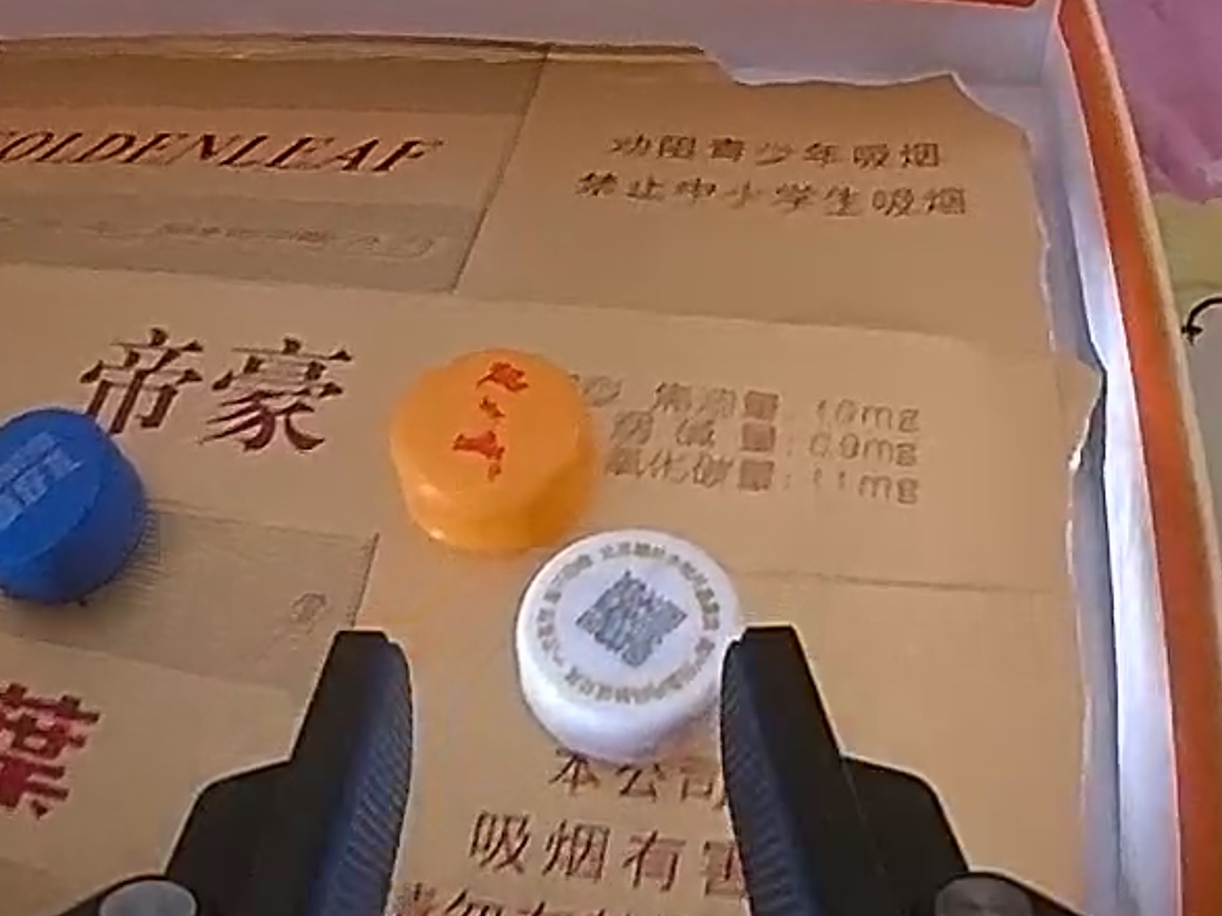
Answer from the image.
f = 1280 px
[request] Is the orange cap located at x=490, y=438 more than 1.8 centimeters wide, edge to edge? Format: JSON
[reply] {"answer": true}
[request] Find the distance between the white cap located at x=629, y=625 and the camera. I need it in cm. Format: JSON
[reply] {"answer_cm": 16.3}
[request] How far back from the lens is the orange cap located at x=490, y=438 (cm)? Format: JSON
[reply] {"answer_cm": 18.4}
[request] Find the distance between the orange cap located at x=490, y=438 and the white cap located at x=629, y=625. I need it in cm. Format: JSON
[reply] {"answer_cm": 3.7}
